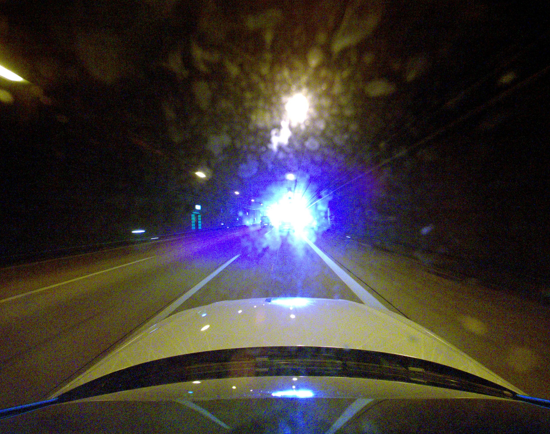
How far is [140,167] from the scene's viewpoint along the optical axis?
13319mm

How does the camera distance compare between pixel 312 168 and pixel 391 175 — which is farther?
pixel 312 168

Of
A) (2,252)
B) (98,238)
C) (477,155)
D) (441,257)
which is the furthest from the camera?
(98,238)

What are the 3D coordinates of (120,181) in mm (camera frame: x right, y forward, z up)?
(-10262, 14405, 2318)

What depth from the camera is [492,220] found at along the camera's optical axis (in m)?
5.26

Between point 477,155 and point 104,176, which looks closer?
point 477,155

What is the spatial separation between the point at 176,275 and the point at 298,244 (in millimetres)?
7702

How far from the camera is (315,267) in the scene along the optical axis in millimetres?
6602

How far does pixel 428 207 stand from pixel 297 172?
1050 centimetres

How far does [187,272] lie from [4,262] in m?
7.11

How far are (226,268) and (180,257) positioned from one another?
3192 mm

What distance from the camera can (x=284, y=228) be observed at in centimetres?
2301

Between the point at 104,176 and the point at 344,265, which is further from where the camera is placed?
the point at 104,176

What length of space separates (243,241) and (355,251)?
25.0ft

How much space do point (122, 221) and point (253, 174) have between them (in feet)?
31.3

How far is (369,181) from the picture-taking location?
1287cm

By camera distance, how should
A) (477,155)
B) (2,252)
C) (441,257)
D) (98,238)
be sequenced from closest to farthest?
(477,155) → (441,257) → (2,252) → (98,238)

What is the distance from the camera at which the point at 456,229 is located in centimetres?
643

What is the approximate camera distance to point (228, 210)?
39605 mm

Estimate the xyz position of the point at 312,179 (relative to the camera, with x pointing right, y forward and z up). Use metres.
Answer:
(3.60, 20.43, 3.55)

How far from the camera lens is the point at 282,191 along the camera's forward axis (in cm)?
2831

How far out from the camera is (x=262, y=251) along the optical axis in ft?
33.1

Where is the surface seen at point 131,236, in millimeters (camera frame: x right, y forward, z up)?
(-10021, 15162, -1370)
